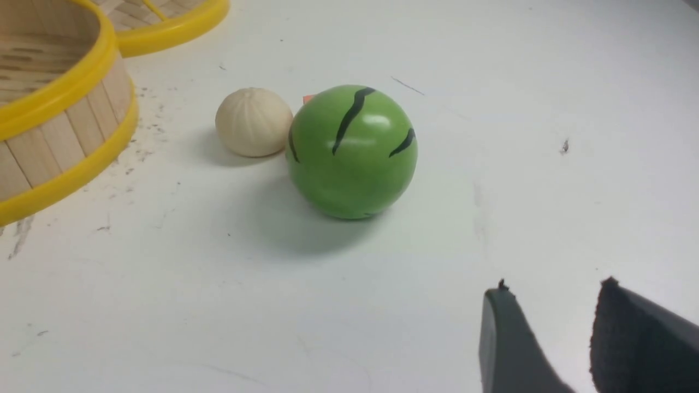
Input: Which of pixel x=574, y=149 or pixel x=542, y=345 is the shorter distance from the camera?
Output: pixel x=542, y=345
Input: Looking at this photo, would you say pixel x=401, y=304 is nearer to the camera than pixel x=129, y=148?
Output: yep
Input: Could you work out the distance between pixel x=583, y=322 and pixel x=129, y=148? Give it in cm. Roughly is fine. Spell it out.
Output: thirty-one centimetres
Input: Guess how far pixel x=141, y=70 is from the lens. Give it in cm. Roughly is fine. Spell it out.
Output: forty-three centimetres
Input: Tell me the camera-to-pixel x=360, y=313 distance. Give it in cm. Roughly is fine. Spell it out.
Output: twenty-five centimetres
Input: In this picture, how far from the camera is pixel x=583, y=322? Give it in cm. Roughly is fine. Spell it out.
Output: twenty-five centimetres
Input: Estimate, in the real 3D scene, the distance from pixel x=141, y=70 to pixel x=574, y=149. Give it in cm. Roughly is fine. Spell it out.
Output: thirty-six centimetres
